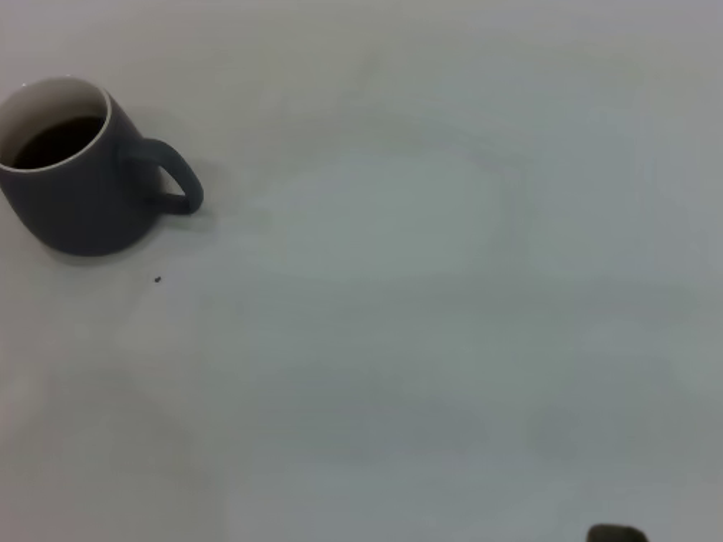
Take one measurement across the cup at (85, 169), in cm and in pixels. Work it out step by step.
True span ≈ 9.6 cm
Edge pixels: (27, 228), (132, 123)
Apparent span = √((132 − 27)² + (228 − 123)²) = 148 px
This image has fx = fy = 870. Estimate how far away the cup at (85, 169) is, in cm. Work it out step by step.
Depth = focal length × true span / apparent span = 870 × 9.6 / 148 = 56.4 cm
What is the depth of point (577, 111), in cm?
64.4
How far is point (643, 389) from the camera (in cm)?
52.9
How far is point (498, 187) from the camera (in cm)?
61.1
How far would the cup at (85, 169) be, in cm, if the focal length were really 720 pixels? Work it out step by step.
Depth = focal length × true span / apparent span = 720 × 9.6 / 148 = 46.7 cm
